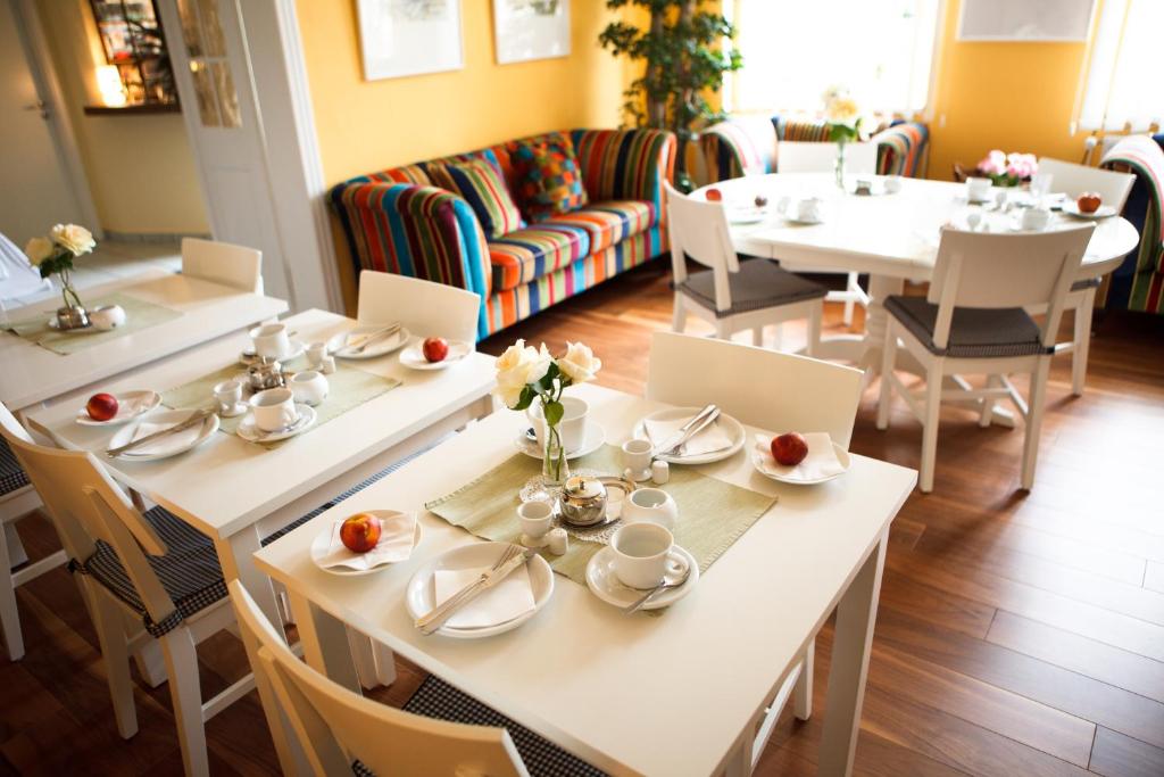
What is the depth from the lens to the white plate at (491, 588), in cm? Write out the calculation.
Edge pixels: (407, 603), (554, 578)
Real size parallel to the image plane ≈ 21.6 cm
Apparent size = √((554 − 407)² + (603 − 578)²) = 149 px
Focal length ≈ 810 px
Distance = focal length × real size / apparent size = 810 × 21.6 / 149 = 117.4 cm
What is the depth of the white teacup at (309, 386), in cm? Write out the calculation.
Edge pixels: (288, 386), (329, 386)
Real size parallel to the image plane ≈ 8.9 cm
Apparent size = 329 − 288 = 41 px
Distance = focal length × real size / apparent size = 810 × 8.9 / 41 = 175.8 cm
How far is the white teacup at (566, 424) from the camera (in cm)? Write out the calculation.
Edge pixels: (527, 415), (589, 415)
Real size parallel to the image plane ≈ 11.3 cm
Apparent size = 589 − 527 = 62 px
Distance = focal length × real size / apparent size = 810 × 11.3 / 62 = 147.6 cm
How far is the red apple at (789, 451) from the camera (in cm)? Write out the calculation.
Edge pixels: (770, 449), (808, 449)
Real size parallel to the image plane ≈ 6.7 cm
Apparent size = 808 − 770 = 38 px
Distance = focal length × real size / apparent size = 810 × 6.7 / 38 = 142.8 cm
